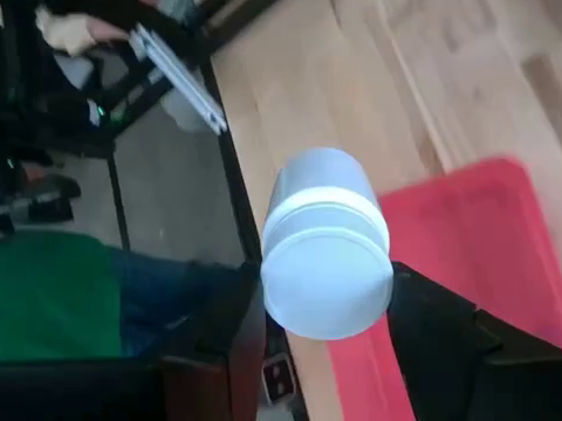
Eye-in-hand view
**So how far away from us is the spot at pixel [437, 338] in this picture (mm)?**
~71mm

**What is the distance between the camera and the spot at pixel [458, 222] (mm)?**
~339mm

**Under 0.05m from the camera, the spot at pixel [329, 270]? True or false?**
False

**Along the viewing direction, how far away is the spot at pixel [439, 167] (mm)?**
~352mm

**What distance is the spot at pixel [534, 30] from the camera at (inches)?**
~12.2in

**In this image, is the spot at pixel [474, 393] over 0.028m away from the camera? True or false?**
True

